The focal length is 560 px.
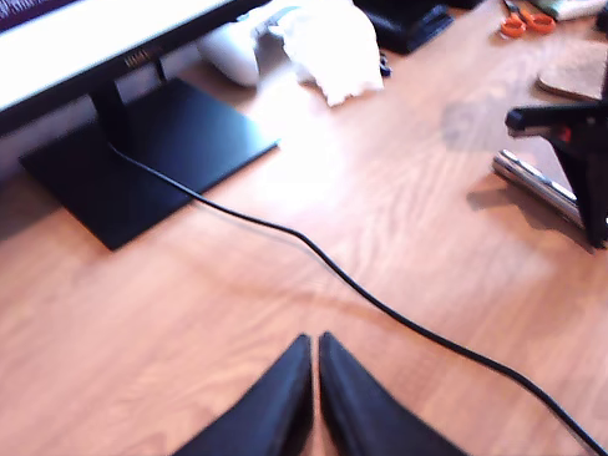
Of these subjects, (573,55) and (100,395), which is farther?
(573,55)

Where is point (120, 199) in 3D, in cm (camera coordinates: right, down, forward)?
(-15.7, -2.4, 48.2)

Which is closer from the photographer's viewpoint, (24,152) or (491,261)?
(491,261)

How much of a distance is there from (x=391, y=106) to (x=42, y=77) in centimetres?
30.6

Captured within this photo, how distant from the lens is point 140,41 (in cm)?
42.1

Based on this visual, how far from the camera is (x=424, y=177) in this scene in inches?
18.26

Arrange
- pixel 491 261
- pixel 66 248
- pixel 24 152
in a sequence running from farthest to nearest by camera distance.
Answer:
pixel 24 152
pixel 66 248
pixel 491 261

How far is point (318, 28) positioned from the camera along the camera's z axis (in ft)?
1.845

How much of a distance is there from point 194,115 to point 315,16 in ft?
0.510

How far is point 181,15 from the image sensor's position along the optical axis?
434mm

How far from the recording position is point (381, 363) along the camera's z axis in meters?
0.344

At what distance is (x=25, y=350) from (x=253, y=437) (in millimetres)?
355

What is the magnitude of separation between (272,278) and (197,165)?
154 millimetres

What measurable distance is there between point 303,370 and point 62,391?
30.0 cm

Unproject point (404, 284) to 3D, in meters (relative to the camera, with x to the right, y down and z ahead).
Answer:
(0.069, 0.039, 0.385)

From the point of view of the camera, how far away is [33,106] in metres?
0.392

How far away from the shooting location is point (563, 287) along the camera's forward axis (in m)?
0.369

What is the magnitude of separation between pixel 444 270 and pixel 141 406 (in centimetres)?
21.6

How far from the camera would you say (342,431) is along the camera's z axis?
0.311 feet

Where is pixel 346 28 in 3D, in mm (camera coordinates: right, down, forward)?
(43, -203, 573)

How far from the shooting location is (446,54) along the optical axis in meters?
0.602

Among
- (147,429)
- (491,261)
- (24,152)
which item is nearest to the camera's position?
(147,429)

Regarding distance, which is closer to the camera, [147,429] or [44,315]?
[147,429]
